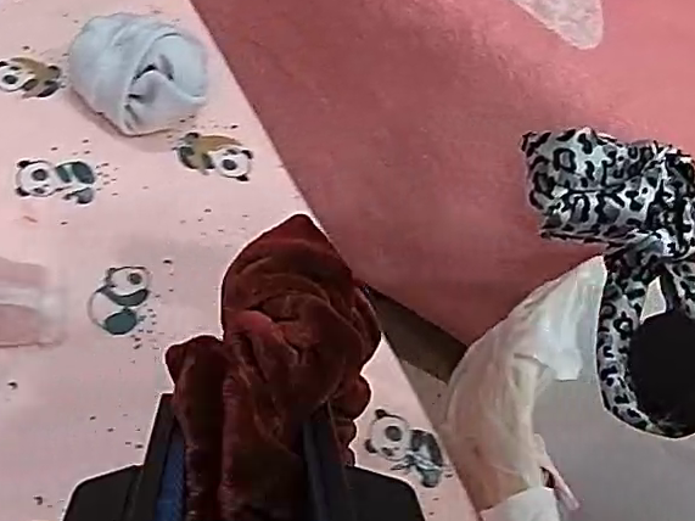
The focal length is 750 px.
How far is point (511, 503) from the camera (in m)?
0.252
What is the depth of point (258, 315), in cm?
11.9
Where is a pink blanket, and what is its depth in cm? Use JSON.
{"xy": [538, 0], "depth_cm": 43.7}
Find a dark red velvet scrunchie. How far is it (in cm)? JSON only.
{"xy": [275, 353], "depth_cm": 11.4}
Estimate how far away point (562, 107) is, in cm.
40.6
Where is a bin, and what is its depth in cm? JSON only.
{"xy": [525, 390], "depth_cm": 28.5}
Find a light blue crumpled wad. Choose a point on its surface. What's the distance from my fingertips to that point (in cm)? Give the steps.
Where the fingertips would meet: at (248, 422), depth ≈ 13.1 cm
Light blue crumpled wad: at (140, 69), depth ≈ 31.8 cm
Ahead = object depth - fingertip depth = 31.8 - 13.1 = 18.7 cm
Right of the fingertips ≈ -4.7 cm
Down from the fingertips ≈ -10.3 cm
Straight-line distance = sqrt(ahead^2 + right^2 + down^2) = sqrt(18.7^2 + (-4.7)^2 + (-10.3)^2) = 21.9 cm
